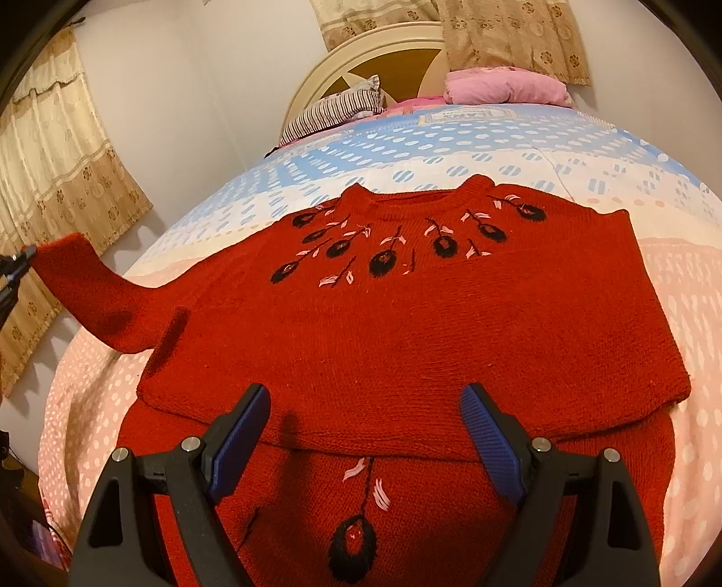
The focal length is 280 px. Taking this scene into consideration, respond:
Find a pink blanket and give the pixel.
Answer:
(506, 86)

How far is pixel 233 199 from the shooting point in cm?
61.4

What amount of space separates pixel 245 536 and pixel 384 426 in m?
0.085

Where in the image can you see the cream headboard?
[361,50]

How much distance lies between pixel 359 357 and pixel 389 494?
0.234 feet

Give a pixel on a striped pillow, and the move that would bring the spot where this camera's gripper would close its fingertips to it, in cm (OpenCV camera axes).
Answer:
[334, 113], offset (-15.5, -109.1, 107.7)

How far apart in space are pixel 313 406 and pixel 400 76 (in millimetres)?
1732

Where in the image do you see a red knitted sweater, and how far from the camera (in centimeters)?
(406,316), 15.5 centimeters

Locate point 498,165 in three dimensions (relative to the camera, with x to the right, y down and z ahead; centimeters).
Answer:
(17.4, -18.7, 29.2)

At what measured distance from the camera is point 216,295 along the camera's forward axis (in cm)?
24.5

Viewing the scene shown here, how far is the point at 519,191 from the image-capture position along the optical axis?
216 millimetres

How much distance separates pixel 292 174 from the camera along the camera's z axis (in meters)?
0.586

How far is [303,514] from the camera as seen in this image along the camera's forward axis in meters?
0.091

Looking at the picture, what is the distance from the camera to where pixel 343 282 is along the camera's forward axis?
7.91 inches

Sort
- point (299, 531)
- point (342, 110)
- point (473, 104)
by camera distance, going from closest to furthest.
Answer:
point (299, 531)
point (473, 104)
point (342, 110)

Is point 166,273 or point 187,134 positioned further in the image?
point 187,134

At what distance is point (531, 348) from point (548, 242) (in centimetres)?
10.3

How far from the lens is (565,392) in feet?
0.299

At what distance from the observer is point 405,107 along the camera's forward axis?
1.047 metres

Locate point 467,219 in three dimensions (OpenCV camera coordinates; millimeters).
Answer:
(90, -80, 220)
